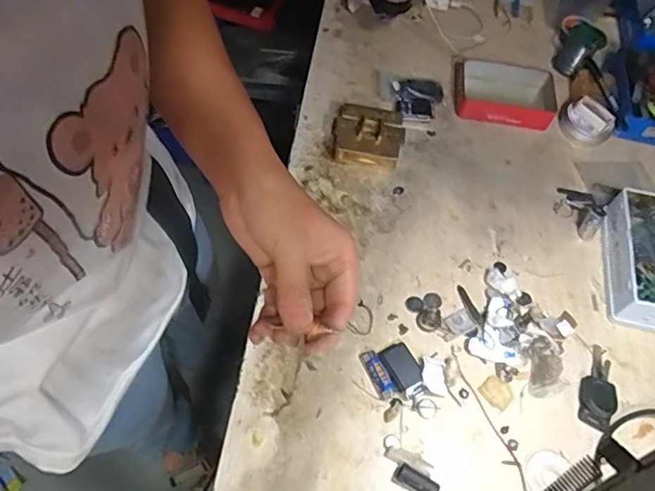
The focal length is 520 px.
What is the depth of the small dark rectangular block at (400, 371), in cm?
53.1
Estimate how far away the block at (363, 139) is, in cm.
67.6
